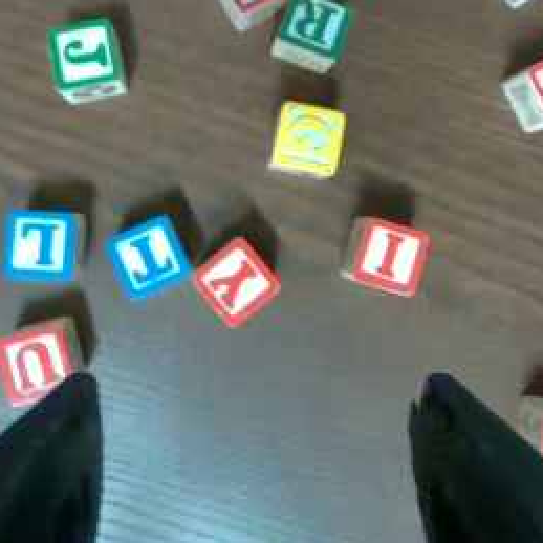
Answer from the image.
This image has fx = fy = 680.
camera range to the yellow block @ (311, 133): 31.9 centimeters
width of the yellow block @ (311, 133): 2.9 centimeters
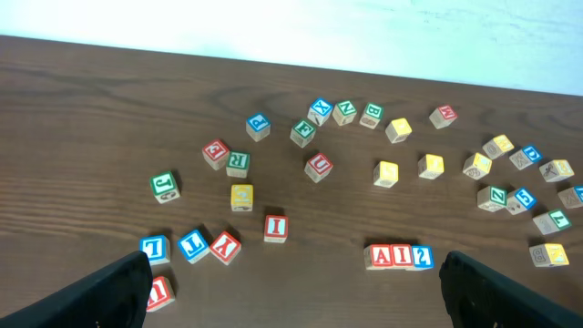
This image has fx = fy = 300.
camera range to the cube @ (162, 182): 41.2 centimeters
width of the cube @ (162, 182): 3.2 centimeters
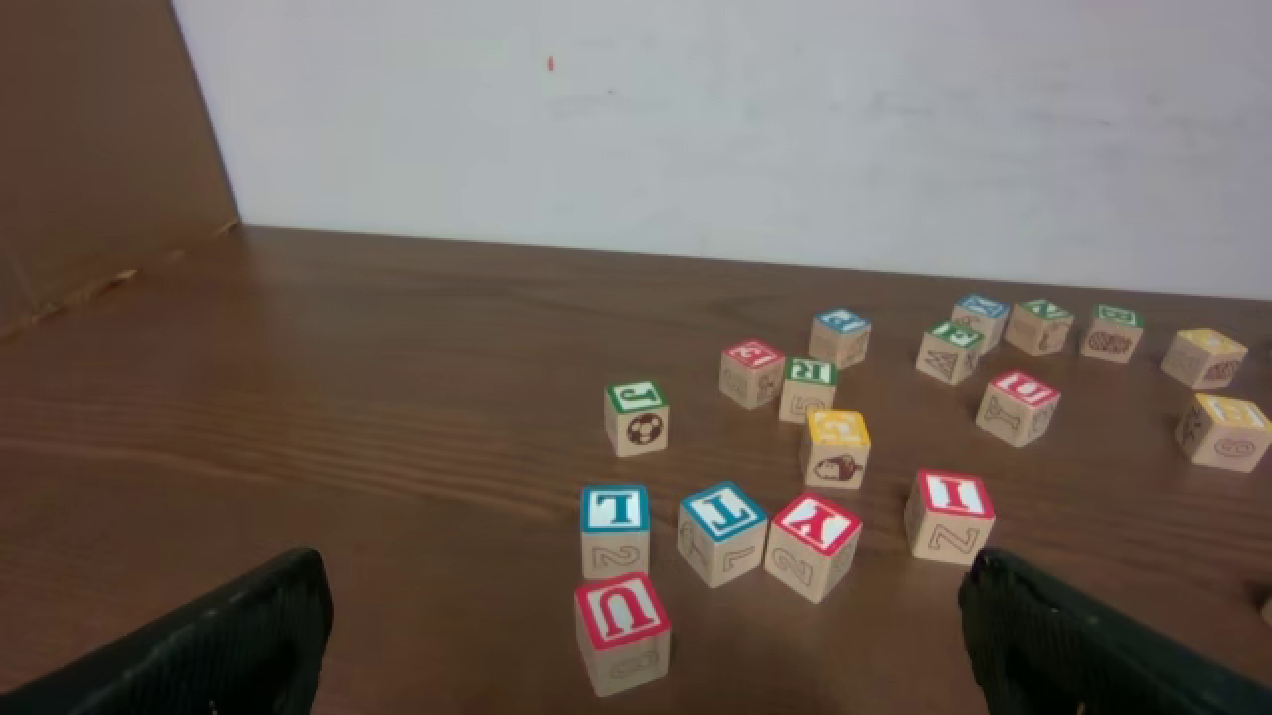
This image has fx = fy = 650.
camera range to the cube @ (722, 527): 28.4 centimeters
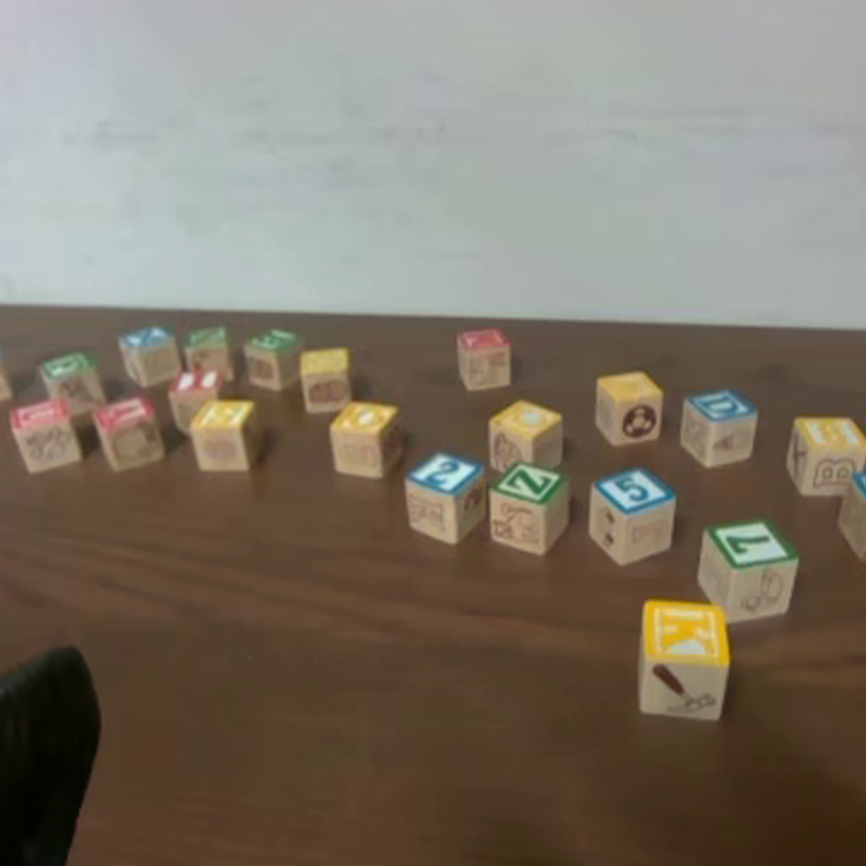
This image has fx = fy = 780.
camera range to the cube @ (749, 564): 32.4 centimeters
